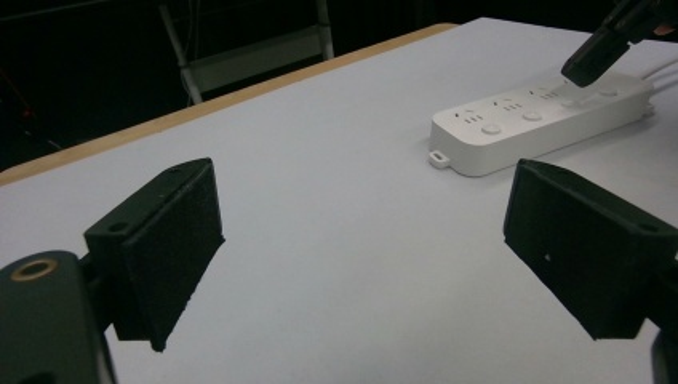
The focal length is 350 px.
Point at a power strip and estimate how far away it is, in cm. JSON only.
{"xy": [514, 125], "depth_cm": 28.4}
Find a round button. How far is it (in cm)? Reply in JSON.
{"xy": [490, 130], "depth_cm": 27.8}
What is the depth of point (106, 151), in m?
0.409
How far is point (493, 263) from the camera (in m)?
0.216
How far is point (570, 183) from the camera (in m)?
0.084
